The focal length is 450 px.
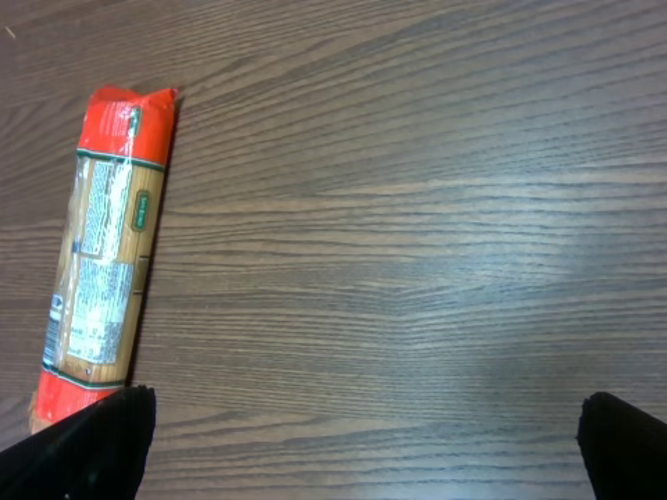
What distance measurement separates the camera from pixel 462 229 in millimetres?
299

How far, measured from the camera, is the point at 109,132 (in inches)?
14.75

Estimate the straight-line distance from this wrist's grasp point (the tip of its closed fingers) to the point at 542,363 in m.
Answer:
0.222

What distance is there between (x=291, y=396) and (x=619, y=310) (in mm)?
230

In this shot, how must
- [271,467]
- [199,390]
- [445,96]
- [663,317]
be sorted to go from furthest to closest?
1. [199,390]
2. [271,467]
3. [445,96]
4. [663,317]

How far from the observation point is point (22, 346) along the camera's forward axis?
0.448m

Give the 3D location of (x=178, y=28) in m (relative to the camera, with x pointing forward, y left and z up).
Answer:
(0.405, 0.136, 0.195)

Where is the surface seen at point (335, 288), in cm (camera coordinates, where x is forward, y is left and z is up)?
(33.1, -0.2, -2.8)

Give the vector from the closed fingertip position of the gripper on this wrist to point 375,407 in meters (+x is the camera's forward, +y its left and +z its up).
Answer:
(0.218, -0.023, -0.076)

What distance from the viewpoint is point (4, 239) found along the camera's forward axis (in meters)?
0.468

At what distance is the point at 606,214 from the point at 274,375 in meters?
0.255

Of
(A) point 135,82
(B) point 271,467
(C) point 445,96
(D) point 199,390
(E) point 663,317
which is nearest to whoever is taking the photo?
(E) point 663,317

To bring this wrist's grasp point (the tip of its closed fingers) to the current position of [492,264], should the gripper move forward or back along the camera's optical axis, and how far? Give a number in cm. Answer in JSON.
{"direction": "forward", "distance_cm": 19.5}

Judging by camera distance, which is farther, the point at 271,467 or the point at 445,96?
the point at 271,467

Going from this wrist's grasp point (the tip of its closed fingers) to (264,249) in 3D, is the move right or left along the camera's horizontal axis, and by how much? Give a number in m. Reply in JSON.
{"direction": "left", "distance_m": 0.060}

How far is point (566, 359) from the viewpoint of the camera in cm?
26.9

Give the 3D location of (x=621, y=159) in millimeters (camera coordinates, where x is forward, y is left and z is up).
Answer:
(265, -178, 56)

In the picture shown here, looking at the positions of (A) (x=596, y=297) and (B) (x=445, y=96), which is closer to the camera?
(A) (x=596, y=297)

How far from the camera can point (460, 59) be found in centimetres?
30.7

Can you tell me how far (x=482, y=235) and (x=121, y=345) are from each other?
0.297m

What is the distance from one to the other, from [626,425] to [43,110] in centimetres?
53.8

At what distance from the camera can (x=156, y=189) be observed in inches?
15.15

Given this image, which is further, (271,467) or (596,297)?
(271,467)

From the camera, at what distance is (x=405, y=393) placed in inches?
12.05

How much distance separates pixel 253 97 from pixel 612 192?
0.895ft

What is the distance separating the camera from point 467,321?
29.4 centimetres

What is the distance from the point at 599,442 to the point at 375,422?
24.4 centimetres
